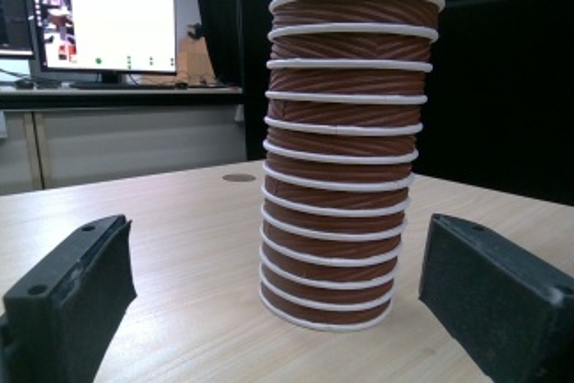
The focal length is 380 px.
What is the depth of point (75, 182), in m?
1.413
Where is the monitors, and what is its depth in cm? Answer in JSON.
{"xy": [105, 36], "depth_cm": 160.5}
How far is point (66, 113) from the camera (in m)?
1.320
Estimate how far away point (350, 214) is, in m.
0.194
